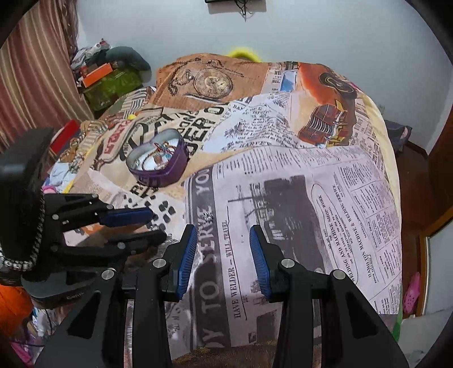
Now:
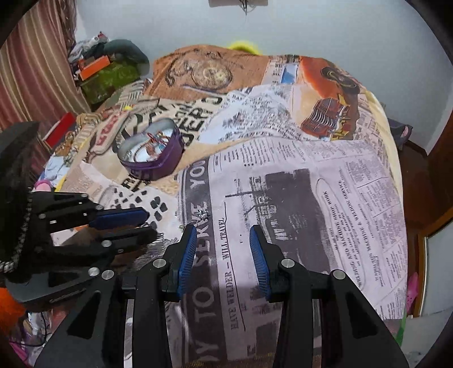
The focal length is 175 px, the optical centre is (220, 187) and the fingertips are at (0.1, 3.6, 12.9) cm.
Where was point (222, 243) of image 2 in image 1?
[225, 243]
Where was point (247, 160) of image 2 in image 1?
[247, 168]
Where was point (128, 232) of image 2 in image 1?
[140, 235]
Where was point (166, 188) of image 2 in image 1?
[174, 194]
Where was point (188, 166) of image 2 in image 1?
[194, 174]
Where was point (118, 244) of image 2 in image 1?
[131, 246]
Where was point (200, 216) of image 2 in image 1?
[206, 219]
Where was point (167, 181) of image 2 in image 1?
[174, 187]
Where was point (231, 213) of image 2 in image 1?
[233, 216]
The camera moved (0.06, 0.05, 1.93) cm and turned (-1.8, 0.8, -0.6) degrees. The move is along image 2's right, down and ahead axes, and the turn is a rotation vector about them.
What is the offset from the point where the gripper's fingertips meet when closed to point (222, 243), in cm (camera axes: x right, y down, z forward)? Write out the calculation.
Same point in image 1: (225, 243)
Lens distortion: small
Corrected for the turn = (225, 243) rotated by (1.8, -0.8, 0.6) degrees = (222, 237)
Disparity in y = 237 - 243 = -6 px, too small to triangulate
Depth by eye ≈ 13.8 cm
Right of the camera ≈ 0.1 cm
Down from the camera ≈ 4.6 cm
Offset = (right, down, depth) - fingertips = (0.1, 4.6, 13.8) - (0.1, 3.6, 12.9) = (0.0, 1.0, 0.9) cm
Between the fingers? maybe
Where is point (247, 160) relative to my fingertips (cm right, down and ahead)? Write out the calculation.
Same point in image 1: (247, 168)
Lens distortion: small
Corrected for the turn = (247, 168) rotated by (1.8, -0.8, 0.6) degrees = (245, 163)
Disparity in y = 163 - 160 = 3 px, too small to triangulate
Depth by eye ≈ 18.4 cm
Right of the camera = (x - centre x) * depth / focal length = (247 - 220) * 18.4 / 175 = 2.8 cm
Down from the camera = (y - centre y) * depth / focal length = (160 - 187) * 18.4 / 175 = -2.8 cm
Offset = (right, down, depth) - fingertips = (2.8, -2.8, 18.4) - (0.1, 3.6, 12.9) = (2.7, -6.4, 5.5) cm
Between the fingers? no
